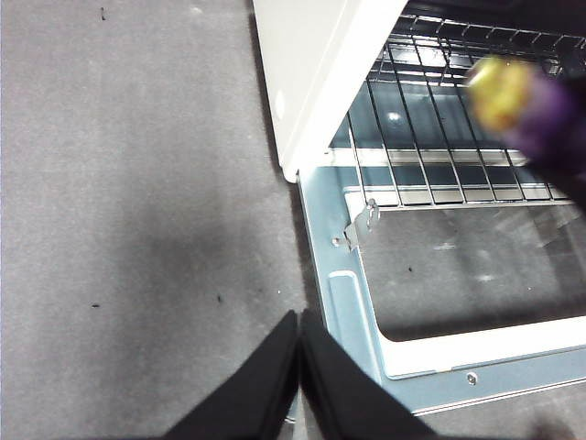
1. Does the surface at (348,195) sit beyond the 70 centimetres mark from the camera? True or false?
false
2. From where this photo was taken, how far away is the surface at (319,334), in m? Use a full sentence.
The distance from the camera to the surface at (319,334) is 0.101 metres.
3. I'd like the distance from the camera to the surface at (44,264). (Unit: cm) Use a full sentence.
The z-distance from the camera to the surface at (44,264) is 25.6 centimetres.
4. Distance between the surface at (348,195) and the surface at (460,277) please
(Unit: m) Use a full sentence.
The actual distance between the surface at (348,195) and the surface at (460,277) is close to 0.120 metres.
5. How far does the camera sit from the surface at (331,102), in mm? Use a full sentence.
The range from the camera to the surface at (331,102) is 227 millimetres.
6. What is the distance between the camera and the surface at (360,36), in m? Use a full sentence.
In camera coordinates, the surface at (360,36) has a depth of 0.187 metres.
